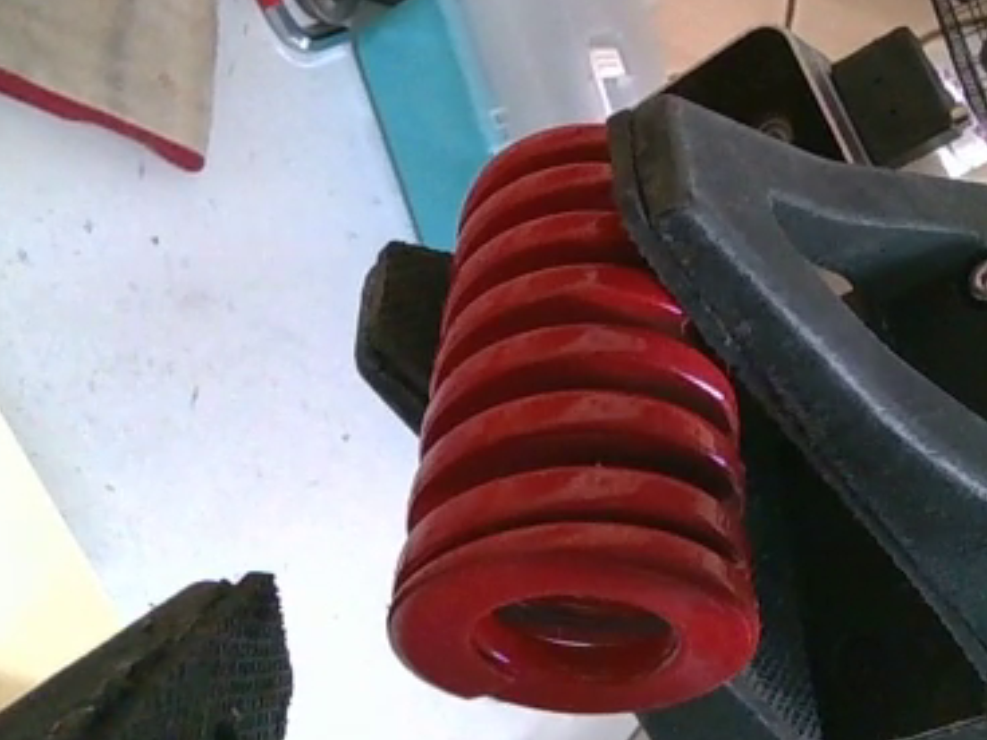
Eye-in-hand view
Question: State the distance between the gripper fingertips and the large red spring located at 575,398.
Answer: 24 millimetres

